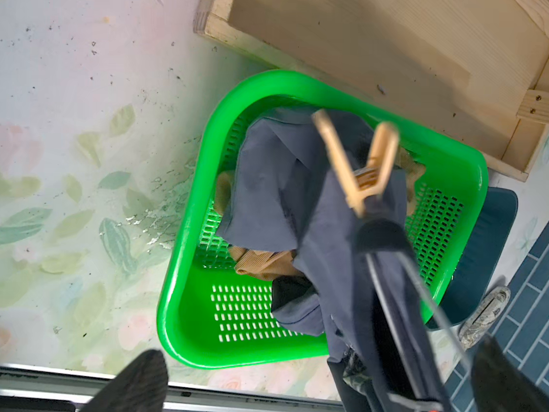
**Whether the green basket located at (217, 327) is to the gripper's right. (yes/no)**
no

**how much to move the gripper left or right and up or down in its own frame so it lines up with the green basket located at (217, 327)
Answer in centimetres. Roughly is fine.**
left 10 cm and down 20 cm

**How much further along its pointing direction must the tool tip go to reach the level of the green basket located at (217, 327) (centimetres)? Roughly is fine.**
17 cm

